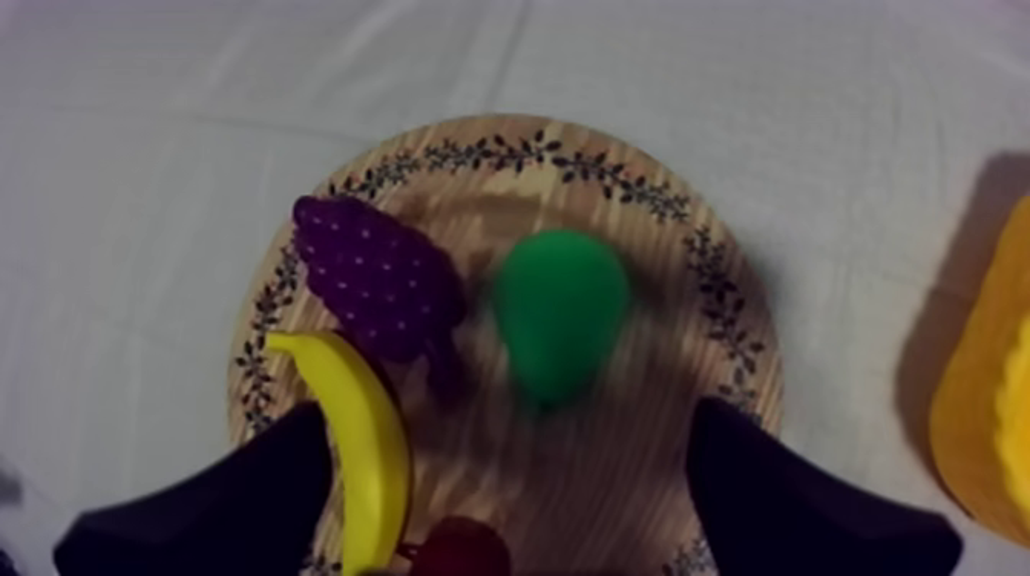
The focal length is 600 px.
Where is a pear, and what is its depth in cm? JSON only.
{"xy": [557, 311], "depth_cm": 25.6}
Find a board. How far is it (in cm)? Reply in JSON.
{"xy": [613, 474], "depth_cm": 28.6}
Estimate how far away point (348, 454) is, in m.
0.277
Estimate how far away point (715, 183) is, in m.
0.312
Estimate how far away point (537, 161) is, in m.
0.317
